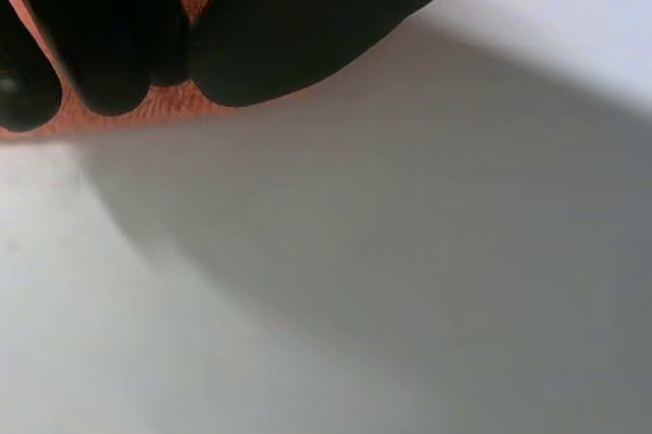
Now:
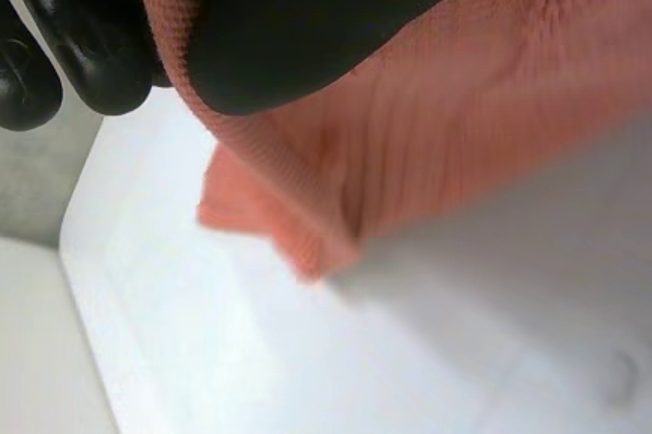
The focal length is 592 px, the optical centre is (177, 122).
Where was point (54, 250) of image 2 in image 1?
out of view
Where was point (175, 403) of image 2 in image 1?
out of view
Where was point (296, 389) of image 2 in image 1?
out of view
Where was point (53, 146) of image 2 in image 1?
out of view
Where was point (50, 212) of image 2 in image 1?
out of view
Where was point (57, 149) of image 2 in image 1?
out of view
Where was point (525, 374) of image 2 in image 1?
out of view
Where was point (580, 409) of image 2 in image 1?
out of view
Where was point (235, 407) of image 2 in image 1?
out of view
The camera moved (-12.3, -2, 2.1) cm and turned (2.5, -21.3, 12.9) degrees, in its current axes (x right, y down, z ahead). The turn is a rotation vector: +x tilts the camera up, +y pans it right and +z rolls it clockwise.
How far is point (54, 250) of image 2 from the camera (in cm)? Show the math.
Same point in image 1: out of view, so can't triangulate
Depth by eye ≈ 72.5 cm
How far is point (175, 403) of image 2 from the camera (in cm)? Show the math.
Same point in image 1: out of view, so can't triangulate
Depth by eye ≈ 39.1 cm
